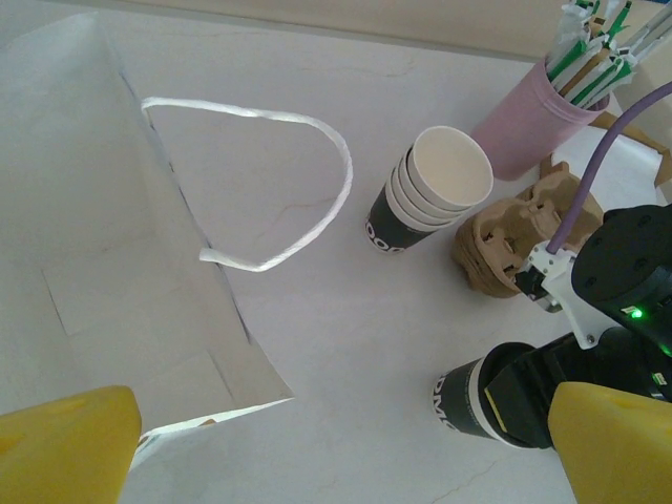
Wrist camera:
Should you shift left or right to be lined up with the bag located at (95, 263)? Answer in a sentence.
To line up with the bag located at (95, 263), the gripper must shift left.
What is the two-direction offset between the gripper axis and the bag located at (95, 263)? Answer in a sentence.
To center the bag located at (95, 263) on the tool axis, the gripper moves 10 inches left and 5 inches down.
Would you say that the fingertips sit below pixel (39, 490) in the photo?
No.
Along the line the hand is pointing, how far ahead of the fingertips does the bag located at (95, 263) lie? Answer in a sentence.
The bag located at (95, 263) lies ahead of the gripper tips, along the gripper axis, by 12 inches.
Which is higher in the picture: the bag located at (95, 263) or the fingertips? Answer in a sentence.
The bag located at (95, 263) is higher in the picture.
